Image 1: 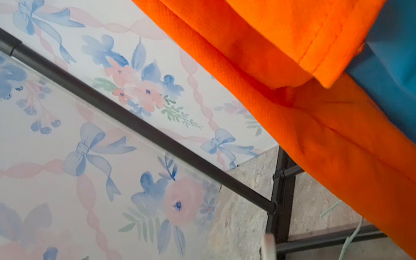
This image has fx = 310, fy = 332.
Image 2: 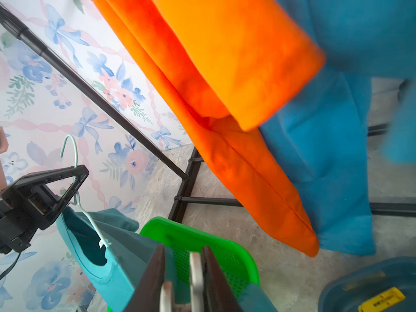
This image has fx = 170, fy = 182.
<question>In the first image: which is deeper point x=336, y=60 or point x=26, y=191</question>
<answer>Point x=26, y=191</answer>
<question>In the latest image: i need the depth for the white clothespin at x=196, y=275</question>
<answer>71 millimetres</answer>
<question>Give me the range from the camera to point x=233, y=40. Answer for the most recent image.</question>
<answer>71 millimetres</answer>
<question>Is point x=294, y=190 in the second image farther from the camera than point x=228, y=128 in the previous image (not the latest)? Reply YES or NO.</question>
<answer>NO</answer>
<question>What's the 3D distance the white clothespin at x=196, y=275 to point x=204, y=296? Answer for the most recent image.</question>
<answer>8 millimetres</answer>
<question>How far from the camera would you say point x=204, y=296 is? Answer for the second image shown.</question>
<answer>70 millimetres</answer>
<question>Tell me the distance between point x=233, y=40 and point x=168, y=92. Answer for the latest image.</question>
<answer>73 millimetres</answer>
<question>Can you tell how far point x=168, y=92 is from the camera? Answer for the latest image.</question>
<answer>131 millimetres</answer>
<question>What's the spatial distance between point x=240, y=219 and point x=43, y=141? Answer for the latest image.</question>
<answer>762 millimetres</answer>
